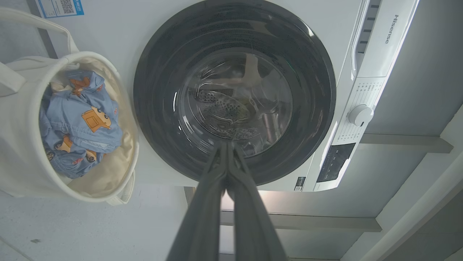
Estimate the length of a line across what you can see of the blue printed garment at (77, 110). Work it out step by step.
Real size ~ 20.9 cm
Endpoints: (71, 71), (87, 171)
Size in pixels = sqrt((87 - 71)**2 + (171 - 71)**2) = 101 px
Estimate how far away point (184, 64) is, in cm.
40.8
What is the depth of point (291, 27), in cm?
33.6
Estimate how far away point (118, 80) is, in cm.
41.9
